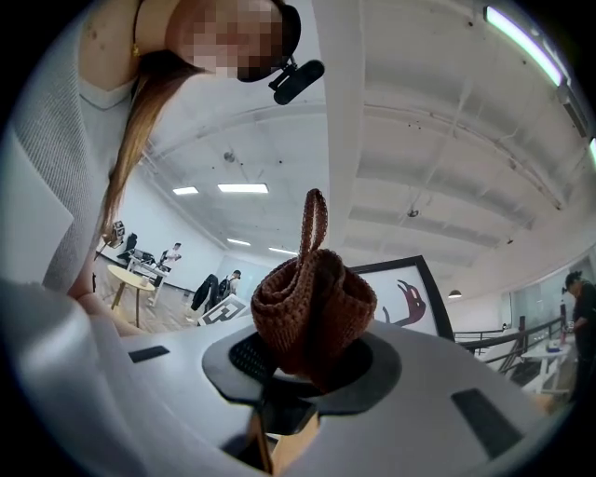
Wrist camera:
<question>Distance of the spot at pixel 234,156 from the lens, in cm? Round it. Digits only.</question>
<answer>279</answer>
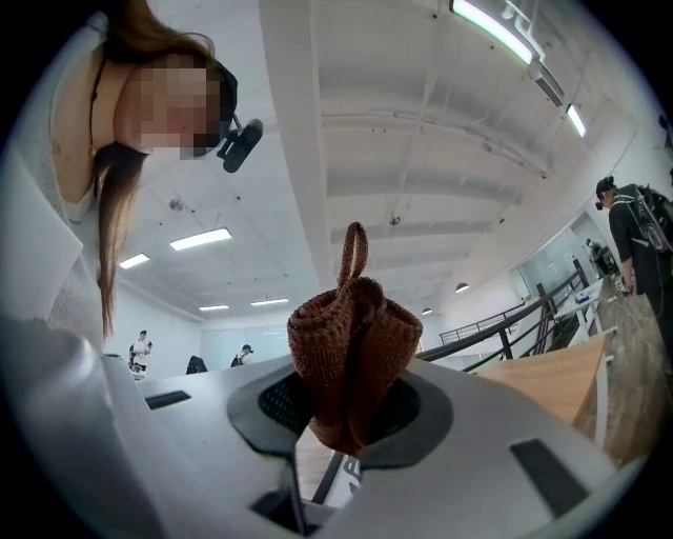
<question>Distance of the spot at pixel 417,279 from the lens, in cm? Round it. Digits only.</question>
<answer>678</answer>
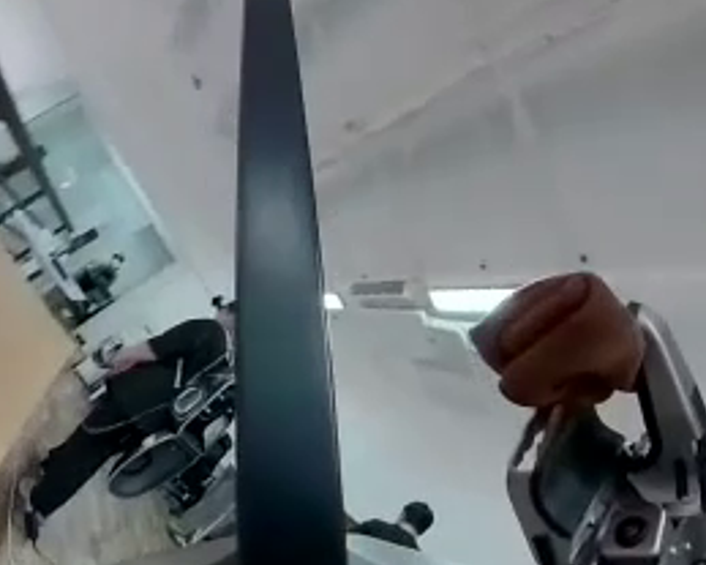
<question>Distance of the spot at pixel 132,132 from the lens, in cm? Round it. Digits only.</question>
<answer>584</answer>
